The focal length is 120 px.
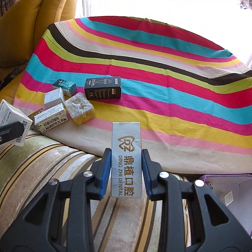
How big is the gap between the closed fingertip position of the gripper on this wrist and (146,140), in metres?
0.104

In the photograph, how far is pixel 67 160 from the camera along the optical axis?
0.152m

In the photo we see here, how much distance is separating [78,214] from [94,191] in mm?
23

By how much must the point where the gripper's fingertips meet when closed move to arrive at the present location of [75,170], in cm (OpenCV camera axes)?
(-6.8, 2.8, 0.6)

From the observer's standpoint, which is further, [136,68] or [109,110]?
[136,68]

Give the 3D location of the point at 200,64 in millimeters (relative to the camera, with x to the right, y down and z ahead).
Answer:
(353, -287, 425)

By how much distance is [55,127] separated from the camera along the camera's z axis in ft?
0.751

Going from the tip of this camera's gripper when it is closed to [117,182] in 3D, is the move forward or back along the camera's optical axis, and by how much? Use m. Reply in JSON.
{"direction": "back", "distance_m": 0.028}

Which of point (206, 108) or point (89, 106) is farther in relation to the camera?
point (206, 108)

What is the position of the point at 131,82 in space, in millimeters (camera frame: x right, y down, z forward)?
(16, -122, 316)

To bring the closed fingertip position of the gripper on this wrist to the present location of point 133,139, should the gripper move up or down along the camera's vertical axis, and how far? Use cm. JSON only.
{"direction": "up", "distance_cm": 1.8}

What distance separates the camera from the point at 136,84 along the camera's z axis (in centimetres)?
31.2

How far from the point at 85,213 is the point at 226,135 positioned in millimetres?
357

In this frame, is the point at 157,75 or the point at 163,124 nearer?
the point at 163,124

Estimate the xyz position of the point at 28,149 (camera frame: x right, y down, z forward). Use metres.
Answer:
(-0.157, 0.041, 0.143)

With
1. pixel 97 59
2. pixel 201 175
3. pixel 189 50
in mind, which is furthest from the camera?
pixel 189 50

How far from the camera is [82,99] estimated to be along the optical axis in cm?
23.7

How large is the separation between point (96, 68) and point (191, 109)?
31.3cm

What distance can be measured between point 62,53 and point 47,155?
1.349 feet

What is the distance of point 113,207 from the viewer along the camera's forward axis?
0.340 feet

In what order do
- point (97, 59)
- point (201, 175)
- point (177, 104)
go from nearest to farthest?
1. point (201, 175)
2. point (177, 104)
3. point (97, 59)

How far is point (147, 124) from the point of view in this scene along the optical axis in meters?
0.246

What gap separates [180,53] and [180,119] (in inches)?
16.24

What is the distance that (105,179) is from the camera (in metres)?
0.080

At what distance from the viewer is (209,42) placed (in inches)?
15.55

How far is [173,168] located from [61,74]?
1.358 ft

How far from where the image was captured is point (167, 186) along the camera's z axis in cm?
6.5
